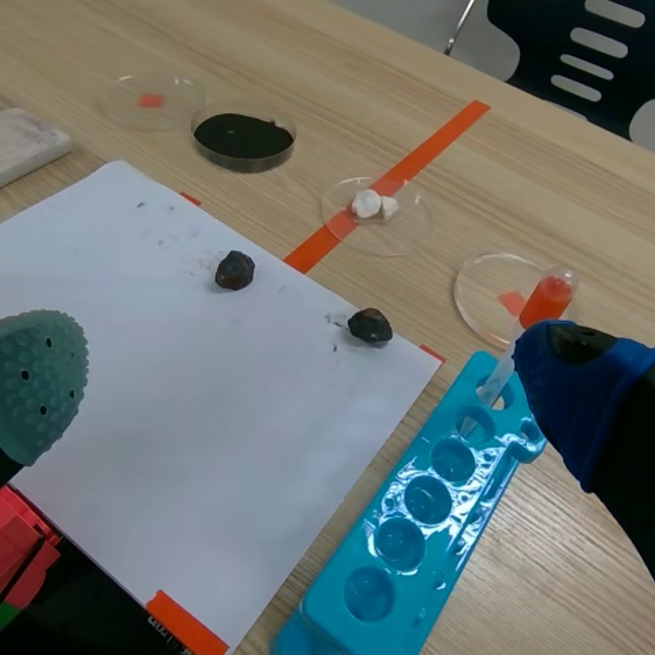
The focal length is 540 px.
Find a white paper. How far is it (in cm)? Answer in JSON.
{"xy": [236, 412], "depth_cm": 30.4}
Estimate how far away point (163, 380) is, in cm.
30.9
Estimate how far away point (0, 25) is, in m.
0.50
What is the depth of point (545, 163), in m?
0.51
